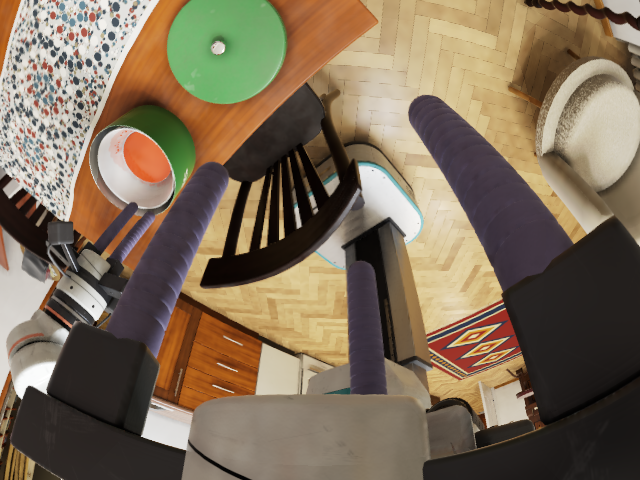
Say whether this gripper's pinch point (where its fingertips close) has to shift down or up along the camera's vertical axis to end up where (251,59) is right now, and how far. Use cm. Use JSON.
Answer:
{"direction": "up", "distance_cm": 21.0}

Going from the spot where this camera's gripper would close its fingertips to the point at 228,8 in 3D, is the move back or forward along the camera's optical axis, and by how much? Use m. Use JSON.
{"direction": "forward", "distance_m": 0.127}

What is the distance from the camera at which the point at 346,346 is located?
2.571m

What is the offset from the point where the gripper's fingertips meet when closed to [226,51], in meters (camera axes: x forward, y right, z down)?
(0.168, -0.128, -0.222)

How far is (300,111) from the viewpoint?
680mm

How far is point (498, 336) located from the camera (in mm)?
2528

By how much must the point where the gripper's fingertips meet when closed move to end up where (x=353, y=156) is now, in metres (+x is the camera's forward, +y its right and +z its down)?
(0.911, 0.121, -0.290)

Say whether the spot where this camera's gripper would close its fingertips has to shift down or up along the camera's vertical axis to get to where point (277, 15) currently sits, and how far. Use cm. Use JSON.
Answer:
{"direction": "up", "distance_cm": 25.3}

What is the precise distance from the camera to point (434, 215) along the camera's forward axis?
1476mm

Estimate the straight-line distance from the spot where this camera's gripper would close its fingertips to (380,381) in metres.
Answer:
0.093

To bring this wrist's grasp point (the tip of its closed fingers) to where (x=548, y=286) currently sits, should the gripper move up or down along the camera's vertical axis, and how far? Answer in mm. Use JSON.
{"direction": "down", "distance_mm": 32}

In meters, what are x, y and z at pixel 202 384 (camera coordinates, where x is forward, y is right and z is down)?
(1.715, -0.820, 1.008)

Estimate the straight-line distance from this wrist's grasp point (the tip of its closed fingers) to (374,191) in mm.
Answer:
979

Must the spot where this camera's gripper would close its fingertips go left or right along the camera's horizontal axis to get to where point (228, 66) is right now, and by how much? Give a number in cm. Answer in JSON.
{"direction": "left", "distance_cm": 12.8}

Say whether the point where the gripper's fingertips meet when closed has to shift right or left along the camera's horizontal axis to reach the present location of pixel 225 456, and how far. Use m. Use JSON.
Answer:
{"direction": "left", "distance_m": 0.020}

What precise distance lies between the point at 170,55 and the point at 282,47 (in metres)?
0.160

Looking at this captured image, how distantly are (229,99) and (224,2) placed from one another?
14.0cm

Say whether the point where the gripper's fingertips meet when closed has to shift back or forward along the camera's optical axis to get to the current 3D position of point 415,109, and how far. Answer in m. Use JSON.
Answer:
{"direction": "back", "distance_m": 0.044}

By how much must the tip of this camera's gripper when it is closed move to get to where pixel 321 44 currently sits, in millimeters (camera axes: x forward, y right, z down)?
(179, -4, -232)

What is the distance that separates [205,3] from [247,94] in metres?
0.146
